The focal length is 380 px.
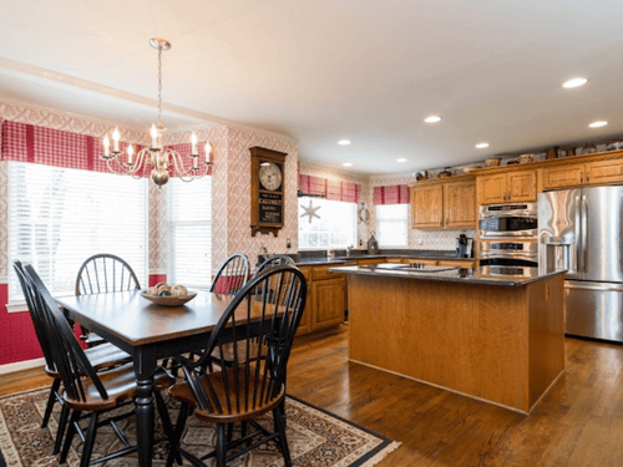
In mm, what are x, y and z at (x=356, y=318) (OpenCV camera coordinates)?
(423, 789, 3501)

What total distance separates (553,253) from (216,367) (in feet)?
13.6

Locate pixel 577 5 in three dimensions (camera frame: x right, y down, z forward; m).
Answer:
(1.42, -1.22, 2.02)

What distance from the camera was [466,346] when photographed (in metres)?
2.79

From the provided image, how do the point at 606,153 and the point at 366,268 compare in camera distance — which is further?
the point at 606,153

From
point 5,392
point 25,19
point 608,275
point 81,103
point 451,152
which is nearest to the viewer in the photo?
point 25,19

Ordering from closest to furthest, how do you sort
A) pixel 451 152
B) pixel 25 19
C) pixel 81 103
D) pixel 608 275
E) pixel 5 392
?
pixel 25 19 → pixel 5 392 → pixel 81 103 → pixel 608 275 → pixel 451 152

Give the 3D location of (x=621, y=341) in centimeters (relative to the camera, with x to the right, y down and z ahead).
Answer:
(342, 120, 417)

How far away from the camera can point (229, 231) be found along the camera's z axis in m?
4.02

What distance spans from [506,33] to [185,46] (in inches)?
79.0

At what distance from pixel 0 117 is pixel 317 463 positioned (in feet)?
12.3

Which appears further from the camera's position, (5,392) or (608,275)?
(608,275)

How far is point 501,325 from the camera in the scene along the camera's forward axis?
261cm

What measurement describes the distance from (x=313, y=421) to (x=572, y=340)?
11.9 ft

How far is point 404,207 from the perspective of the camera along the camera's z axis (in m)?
6.97

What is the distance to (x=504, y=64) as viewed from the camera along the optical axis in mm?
2676

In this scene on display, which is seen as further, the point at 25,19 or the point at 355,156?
the point at 355,156

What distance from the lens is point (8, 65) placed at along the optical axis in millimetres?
2652

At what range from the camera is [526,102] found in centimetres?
341

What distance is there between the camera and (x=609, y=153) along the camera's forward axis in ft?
14.1

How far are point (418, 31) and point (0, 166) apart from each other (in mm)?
3559

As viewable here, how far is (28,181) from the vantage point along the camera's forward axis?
345 centimetres

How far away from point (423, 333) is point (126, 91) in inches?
126
